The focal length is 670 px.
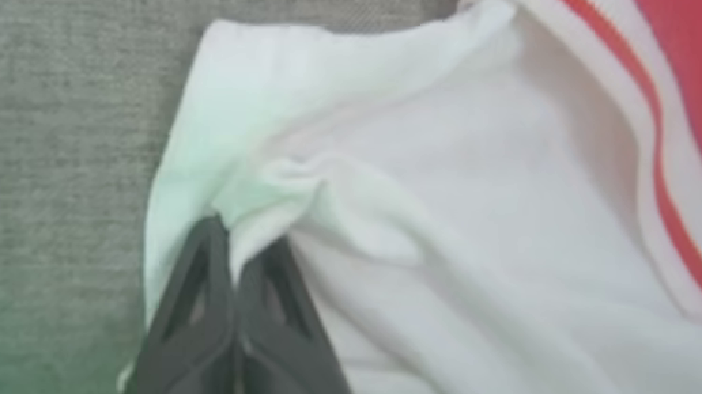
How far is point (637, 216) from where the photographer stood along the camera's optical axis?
0.388ft

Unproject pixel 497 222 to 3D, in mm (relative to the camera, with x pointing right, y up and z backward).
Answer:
(22, -4, -111)

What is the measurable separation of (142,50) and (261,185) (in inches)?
1.14

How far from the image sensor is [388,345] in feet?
0.330

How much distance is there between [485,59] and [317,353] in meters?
0.062

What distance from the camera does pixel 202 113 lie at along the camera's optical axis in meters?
0.098

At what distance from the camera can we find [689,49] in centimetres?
12.8

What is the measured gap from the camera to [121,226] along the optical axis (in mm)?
93

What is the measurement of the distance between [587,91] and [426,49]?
0.096 ft

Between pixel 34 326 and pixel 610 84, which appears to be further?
pixel 610 84

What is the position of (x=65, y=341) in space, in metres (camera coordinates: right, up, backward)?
(-0.038, -0.020, -0.088)

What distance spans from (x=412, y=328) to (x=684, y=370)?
0.143 feet

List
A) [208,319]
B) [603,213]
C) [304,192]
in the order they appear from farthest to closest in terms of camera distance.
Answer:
1. [603,213]
2. [304,192]
3. [208,319]

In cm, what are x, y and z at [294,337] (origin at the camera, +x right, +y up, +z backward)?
(-0.6, -1.5, -7.6)

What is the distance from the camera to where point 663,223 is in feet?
0.390

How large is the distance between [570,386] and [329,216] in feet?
0.140

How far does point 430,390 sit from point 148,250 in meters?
0.045

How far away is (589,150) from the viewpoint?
118 mm

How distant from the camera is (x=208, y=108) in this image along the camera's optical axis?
0.098m

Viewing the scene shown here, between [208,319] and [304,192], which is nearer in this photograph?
[208,319]

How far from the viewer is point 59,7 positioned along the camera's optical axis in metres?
0.097

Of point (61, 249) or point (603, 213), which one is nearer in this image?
point (61, 249)

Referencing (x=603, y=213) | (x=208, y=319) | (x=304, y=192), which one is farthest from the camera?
(x=603, y=213)
